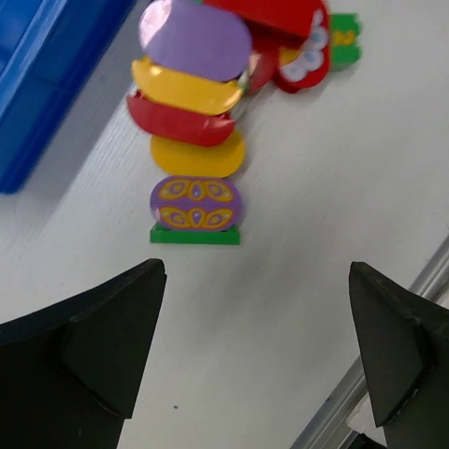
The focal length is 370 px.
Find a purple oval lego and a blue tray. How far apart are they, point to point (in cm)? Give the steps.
Purple oval lego: pixel (198, 39), depth ~ 20.8 cm
Blue tray: pixel (38, 47), depth ~ 17.8 cm
Difference in the image plane ~ 7.5 cm
Depth difference = 20.8 - 17.8 = 3.0 cm
Straight-line distance = sqrt(difference in the image plane**2 + depth difference**2) = sqrt(7.5**2 + 3.0**2) = 8.1 cm
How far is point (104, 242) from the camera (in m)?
0.284
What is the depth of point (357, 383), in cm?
35.1
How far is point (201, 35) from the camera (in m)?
0.208
